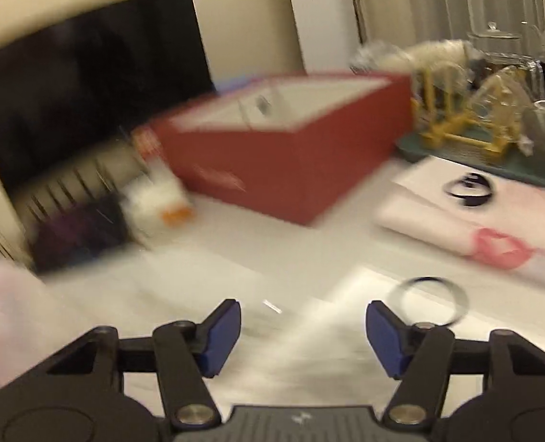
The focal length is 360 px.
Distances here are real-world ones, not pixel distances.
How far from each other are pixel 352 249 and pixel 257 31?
205.0 centimetres

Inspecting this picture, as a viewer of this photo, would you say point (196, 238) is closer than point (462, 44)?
Yes

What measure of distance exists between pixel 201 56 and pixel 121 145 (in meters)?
0.635

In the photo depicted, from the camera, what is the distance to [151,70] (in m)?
1.609

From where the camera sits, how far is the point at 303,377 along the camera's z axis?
8.58 inches

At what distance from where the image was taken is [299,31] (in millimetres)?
1944

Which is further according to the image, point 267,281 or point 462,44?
point 462,44

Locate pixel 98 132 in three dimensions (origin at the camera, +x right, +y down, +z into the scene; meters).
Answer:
(-0.830, -0.420, 1.528)

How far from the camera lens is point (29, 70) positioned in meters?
1.214

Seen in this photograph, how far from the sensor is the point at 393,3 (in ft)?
6.125

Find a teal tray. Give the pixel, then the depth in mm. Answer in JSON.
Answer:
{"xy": [491, 160], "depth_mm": 366}

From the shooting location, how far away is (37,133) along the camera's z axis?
1.324 metres

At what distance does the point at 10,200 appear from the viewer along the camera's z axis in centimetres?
130.3

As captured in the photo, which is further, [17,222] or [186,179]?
[17,222]

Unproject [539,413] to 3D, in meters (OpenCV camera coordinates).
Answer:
(0.049, 0.036, 0.045)

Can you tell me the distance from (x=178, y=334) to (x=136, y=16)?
1.837m

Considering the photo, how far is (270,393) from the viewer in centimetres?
21.3

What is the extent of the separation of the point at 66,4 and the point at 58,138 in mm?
664

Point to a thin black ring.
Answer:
(436, 302)
